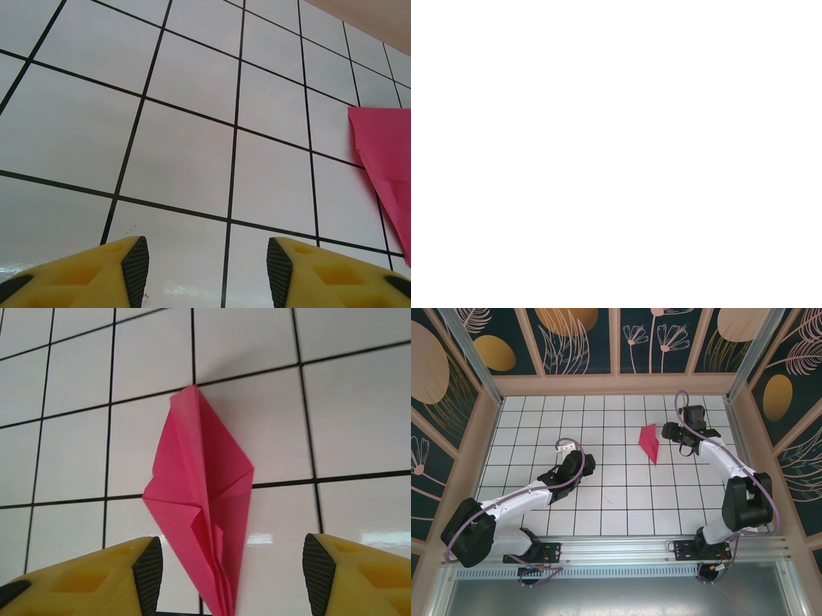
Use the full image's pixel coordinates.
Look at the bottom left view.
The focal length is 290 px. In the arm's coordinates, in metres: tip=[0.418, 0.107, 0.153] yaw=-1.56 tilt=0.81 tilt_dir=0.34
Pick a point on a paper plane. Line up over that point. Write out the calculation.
Paper plane: pixel (201, 508)
Where the gripper would land: (292, 537)
Offset right in the image ≈ -0.068 m
Offset up in the image ≈ 0.025 m
Image right, in the arm's axes = (cos(yaw), sin(yaw)) = (cos(-1.56), sin(-1.56)) = (0.011, -1.000)
Image up, in the arm's axes = (-sin(yaw), cos(yaw)) = (1.000, 0.011)
Move = offset right × image right + offset up × image up = -0.068 × (0.011, -1.000) + 0.025 × (1.000, 0.011) = (0.024, 0.068) m
Target = tip + move = (0.418, 0.107) + (0.024, 0.068) = (0.442, 0.175) m
Length of the move = √(0.024² + 0.068²) = 0.072 m
Lined up already (within 0.02 m)? 0.072 ≥ 0.02, so no
